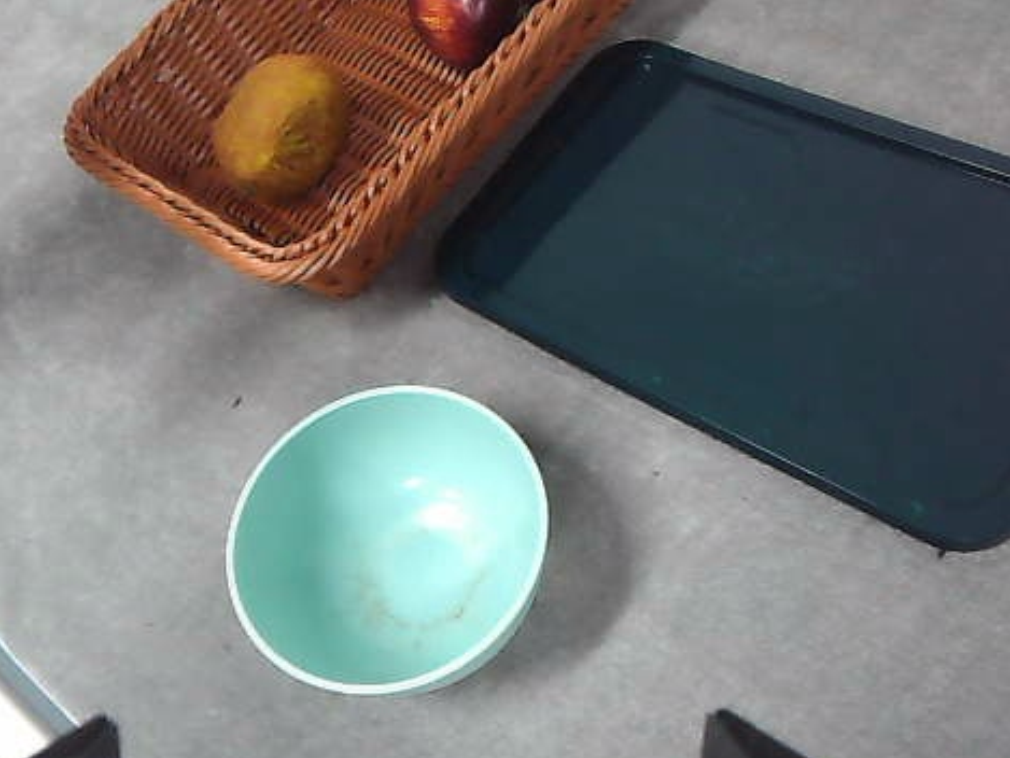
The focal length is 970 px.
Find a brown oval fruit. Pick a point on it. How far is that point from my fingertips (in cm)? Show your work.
Where the fingertips would meet: at (419, 745), depth ≈ 12.3 cm
Brown oval fruit: at (281, 125), depth ≈ 44.8 cm
Ahead = object depth - fingertip depth = 44.8 - 12.3 = 32.5 cm
Right of the fingertips ≈ -6.1 cm
Down from the fingertips ≈ -20.7 cm
Total distance = sqrt(ahead^2 + right^2 + down^2) = sqrt(32.5^2 + (-6.1)^2 + (-20.7)^2) = 39.0 cm
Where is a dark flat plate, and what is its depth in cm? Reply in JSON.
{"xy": [782, 265], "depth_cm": 40.2}
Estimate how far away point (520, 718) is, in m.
0.359
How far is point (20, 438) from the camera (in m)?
0.484
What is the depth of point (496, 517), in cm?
37.7
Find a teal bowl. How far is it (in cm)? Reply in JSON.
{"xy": [390, 539], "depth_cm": 39.9}
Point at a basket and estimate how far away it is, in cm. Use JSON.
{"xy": [332, 128], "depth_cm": 46.0}
